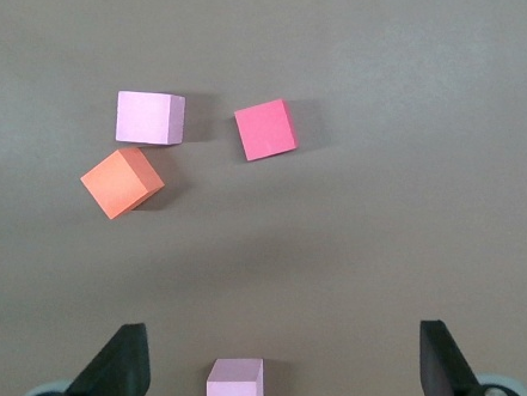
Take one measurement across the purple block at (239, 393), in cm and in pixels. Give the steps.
True span ≈ 6.9 cm
Opposite edges: (207, 393), (263, 393)
Span in the image = 263 − 207 = 56 px
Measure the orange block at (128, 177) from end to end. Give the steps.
True span ≈ 7.6 cm
Opposite edges: (97, 200), (149, 162)
Span in the image = √((149 − 97)² + (200 − 162)²) = 64 px
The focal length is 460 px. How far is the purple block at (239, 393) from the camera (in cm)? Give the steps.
Depth = focal length × true span / span in the image = 460 × 6.9 / 56 = 56.7 cm
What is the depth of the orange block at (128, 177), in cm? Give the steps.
Depth = focal length × true span / span in the image = 460 × 7.6 / 64 = 54.6 cm
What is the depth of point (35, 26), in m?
0.599
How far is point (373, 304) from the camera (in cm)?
61.0
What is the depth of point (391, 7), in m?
0.581
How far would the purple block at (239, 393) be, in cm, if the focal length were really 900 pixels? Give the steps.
Depth = focal length × true span / span in the image = 900 × 6.9 / 56 = 110.9 cm
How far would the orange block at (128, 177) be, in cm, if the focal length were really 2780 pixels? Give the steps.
Depth = focal length × true span / span in the image = 2780 × 7.6 / 64 = 330.1 cm
